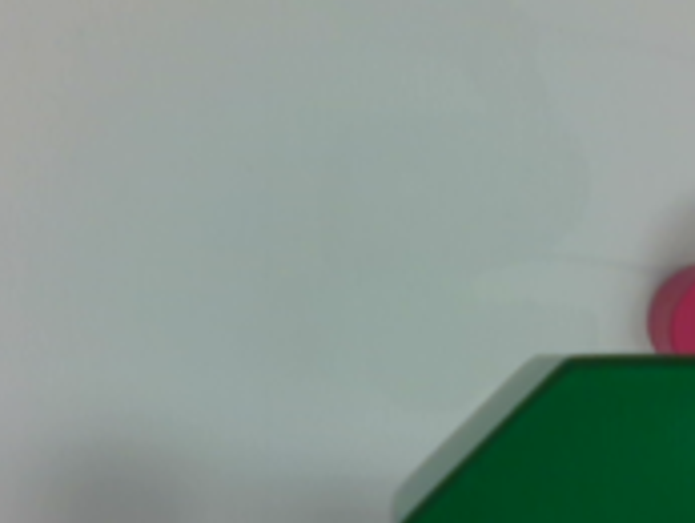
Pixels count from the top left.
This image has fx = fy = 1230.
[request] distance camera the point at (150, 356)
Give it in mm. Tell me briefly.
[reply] The point at (150, 356) sits 361mm from the camera.
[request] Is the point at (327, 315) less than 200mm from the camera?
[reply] no
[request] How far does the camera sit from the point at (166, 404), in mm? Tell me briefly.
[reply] Measured from the camera, the point at (166, 404) is 361mm away.
